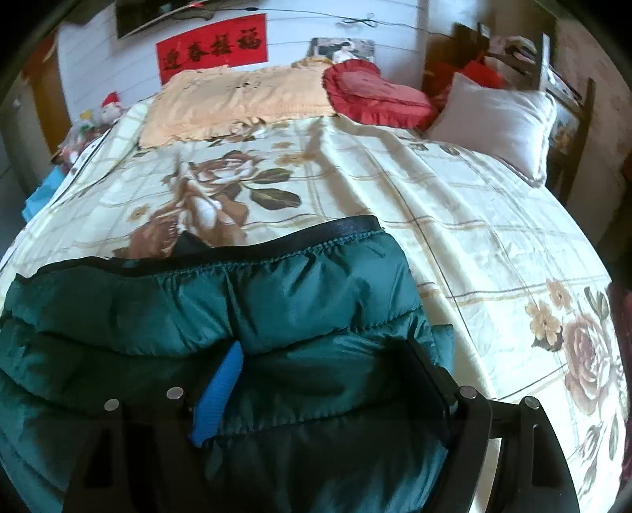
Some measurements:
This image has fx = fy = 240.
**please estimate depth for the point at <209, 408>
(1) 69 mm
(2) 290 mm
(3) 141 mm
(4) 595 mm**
(1)

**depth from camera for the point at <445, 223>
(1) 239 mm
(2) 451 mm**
(1)

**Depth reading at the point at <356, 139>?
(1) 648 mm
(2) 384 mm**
(2)

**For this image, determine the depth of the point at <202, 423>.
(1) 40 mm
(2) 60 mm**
(2)

